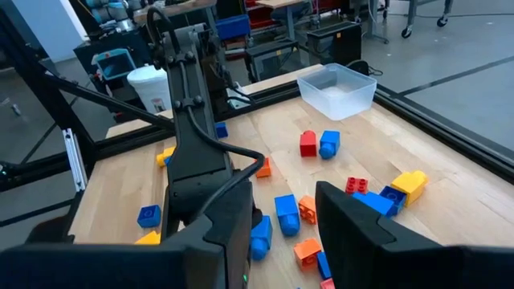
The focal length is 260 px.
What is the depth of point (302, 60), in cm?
276.8
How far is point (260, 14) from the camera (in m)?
4.034
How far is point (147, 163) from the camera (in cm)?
62.5
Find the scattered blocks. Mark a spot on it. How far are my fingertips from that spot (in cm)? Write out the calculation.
Where the fingertips would meet: pixel (283, 190), depth ≈ 10.9 cm
Scattered blocks: pixel (322, 144), depth ≈ 51.1 cm
Forward = object depth - fingertip depth = 51.1 - 10.9 = 40.2 cm
Right of the fingertips ≈ 11.5 cm
Down from the fingertips ≈ -2.0 cm
Total distance = √(forward² + right² + down²) = √(40.2² + 11.5² + (-2.0)²) = 41.9 cm
